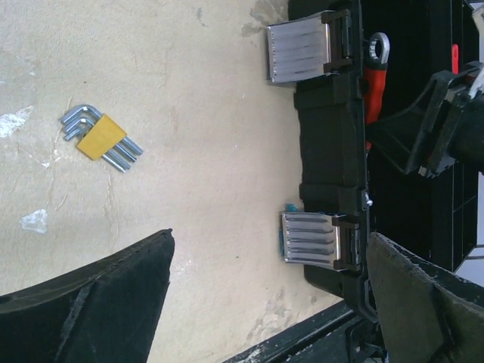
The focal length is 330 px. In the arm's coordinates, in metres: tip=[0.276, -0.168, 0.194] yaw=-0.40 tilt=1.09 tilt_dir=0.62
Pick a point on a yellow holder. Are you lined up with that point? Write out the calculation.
Yellow holder: pixel (105, 134)
Going straight down, the gripper lands at: (116, 212)
Gap right in the picture ≈ -0.013 m
Gap up in the picture ≈ 0.064 m
Picture right, in the arm's axes = (cos(yaw), sin(yaw)) = (cos(-0.40), sin(-0.40)) = (0.921, -0.389)
Picture up, in the arm's axes = (-sin(yaw), cos(yaw)) = (0.389, 0.921)
Move = gap right · picture right + gap up · picture up = -0.013 · (0.921, -0.389) + 0.064 · (0.389, 0.921) = (0.013, 0.064) m
Target = tip + move = (0.276, -0.168) + (0.013, 0.064) = (0.289, -0.104) m
Length of the move = √(0.013² + 0.064²) = 0.065 m
Lined up (within 0.02 m)? 0.065 ≥ 0.02, so no
